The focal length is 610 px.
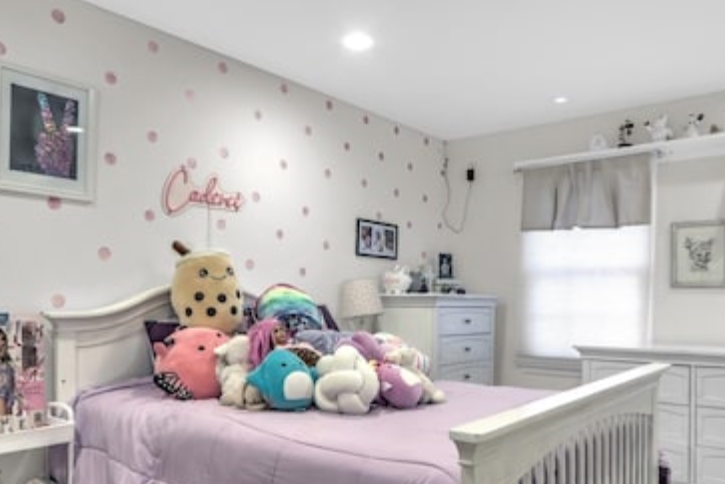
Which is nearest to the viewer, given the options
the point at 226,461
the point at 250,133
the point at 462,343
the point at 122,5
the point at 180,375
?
the point at 226,461

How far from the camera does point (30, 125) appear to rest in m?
2.57

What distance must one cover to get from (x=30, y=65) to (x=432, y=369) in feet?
8.72

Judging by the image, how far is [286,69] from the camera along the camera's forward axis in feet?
11.5

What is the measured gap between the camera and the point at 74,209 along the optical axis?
2698mm

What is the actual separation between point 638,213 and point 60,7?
3411mm

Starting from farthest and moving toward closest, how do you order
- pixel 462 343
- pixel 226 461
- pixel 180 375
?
pixel 462 343 → pixel 180 375 → pixel 226 461

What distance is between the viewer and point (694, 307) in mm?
3713

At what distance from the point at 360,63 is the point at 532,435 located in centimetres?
251

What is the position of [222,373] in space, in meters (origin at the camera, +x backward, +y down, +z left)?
(-2.38, 0.52, 0.55)

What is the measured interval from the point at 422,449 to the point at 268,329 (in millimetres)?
1119

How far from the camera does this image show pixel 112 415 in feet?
7.49

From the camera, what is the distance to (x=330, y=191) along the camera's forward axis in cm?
393

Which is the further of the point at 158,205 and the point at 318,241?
the point at 318,241

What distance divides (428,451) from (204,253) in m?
1.68

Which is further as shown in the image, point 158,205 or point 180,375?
point 158,205

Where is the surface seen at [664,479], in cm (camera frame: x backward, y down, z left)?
(-225, 93, -118)

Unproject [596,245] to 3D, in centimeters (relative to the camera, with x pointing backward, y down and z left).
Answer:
(-418, 3, -163)

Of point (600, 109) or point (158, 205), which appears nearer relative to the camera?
point (158, 205)

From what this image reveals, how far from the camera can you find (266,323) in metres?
2.57

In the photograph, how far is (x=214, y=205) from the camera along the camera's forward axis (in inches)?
128

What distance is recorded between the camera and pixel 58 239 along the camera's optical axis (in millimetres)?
2631

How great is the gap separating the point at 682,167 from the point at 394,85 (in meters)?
1.90
